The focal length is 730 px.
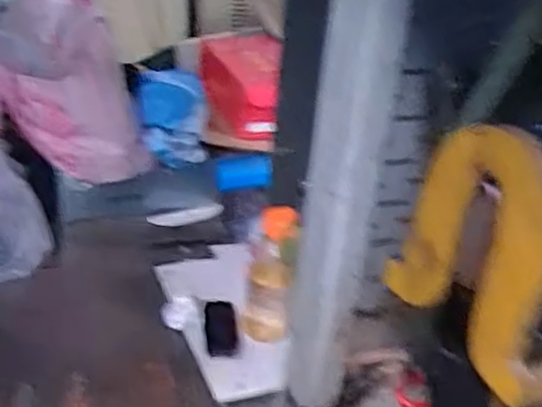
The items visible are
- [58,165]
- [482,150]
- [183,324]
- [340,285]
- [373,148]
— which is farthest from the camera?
[58,165]

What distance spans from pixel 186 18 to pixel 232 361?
104.2 centimetres

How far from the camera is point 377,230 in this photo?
785 millimetres

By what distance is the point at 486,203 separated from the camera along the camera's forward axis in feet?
1.707

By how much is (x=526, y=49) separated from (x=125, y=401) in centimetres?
71.7

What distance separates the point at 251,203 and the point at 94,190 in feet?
0.990

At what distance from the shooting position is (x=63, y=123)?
3.796 feet

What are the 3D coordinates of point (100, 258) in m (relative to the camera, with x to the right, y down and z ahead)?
(-0.295, 0.094, 1.253)

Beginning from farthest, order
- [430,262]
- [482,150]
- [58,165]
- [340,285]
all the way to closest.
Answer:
[58,165]
[340,285]
[430,262]
[482,150]

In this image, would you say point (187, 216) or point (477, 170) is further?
point (187, 216)

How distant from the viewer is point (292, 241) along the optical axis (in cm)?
97.8

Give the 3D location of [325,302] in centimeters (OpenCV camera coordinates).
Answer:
(5.6, 10.3, 76.3)

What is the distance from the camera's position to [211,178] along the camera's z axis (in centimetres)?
134.4

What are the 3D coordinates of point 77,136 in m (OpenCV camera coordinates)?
(-0.311, -0.107, 1.166)

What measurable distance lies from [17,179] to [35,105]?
0.150 metres

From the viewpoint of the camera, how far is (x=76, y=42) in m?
1.251

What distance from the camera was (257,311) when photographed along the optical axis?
110.4cm

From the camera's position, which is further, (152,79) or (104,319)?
(152,79)

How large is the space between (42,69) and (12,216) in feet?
0.822

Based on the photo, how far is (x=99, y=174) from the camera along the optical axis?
1.241m

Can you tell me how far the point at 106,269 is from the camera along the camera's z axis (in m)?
1.239

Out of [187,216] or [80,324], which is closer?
[80,324]

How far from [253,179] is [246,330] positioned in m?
0.360
